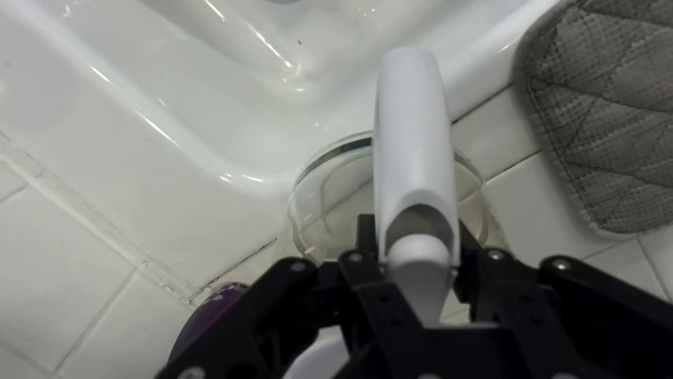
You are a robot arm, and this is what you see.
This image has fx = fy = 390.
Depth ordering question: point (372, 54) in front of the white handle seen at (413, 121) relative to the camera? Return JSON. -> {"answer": false}
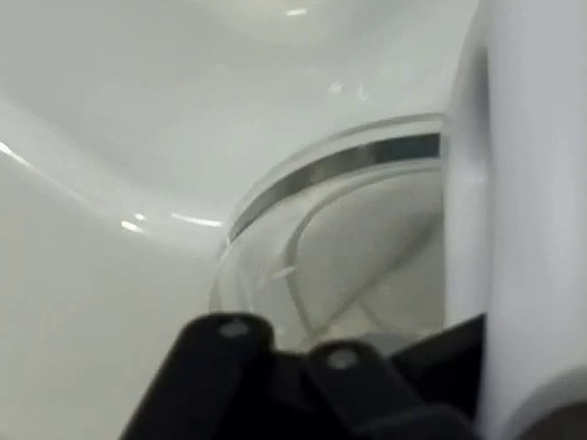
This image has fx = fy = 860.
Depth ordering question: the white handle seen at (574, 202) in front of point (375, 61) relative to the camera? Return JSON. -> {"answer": true}
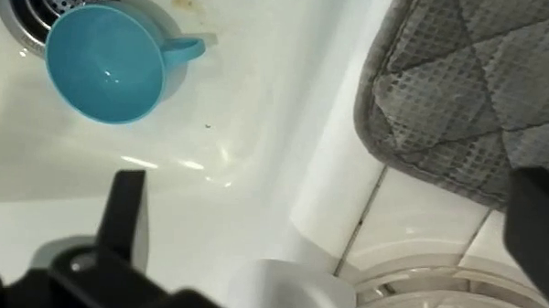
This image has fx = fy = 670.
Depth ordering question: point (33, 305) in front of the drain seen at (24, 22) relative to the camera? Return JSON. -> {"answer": true}
